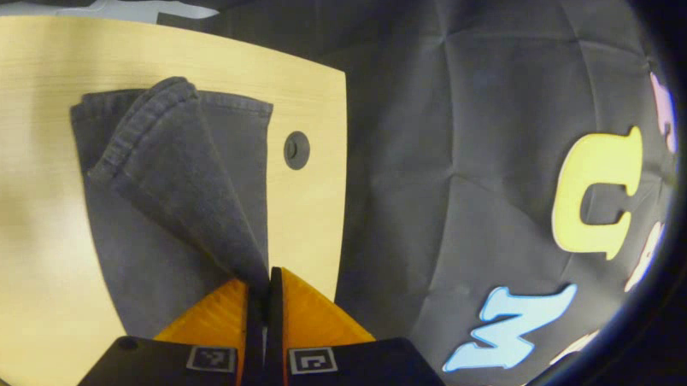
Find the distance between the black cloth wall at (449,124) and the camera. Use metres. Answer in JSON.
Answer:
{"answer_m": 0.686}
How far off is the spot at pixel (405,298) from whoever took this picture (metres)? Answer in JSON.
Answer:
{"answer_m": 0.767}
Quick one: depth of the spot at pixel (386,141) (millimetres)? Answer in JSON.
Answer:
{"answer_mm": 761}
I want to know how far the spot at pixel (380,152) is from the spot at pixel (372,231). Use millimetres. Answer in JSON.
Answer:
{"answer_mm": 254}
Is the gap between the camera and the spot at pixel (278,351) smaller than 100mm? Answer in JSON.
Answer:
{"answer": true}
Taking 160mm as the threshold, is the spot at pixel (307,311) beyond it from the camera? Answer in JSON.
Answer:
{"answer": false}
